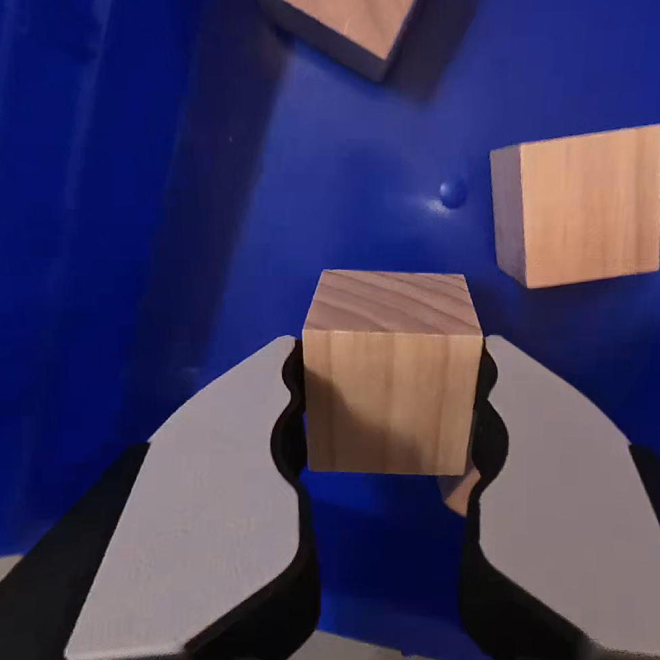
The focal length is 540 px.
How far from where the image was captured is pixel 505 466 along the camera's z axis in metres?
0.083

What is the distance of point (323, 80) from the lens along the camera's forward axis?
0.180 meters

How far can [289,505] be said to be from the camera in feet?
0.261

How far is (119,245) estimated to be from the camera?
175mm

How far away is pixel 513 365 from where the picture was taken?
4.34 inches

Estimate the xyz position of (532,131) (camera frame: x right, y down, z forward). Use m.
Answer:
(0.068, -0.064, 0.178)

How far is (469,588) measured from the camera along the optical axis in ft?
0.231

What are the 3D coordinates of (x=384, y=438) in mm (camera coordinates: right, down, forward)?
(14, 27, 129)

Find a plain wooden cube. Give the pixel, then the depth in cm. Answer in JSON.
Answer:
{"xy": [389, 399], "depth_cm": 12.4}

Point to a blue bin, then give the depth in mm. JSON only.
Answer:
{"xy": [21, 151], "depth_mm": 125}

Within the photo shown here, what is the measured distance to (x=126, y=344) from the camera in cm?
20.2

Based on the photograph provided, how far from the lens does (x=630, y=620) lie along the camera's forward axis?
0.193 feet
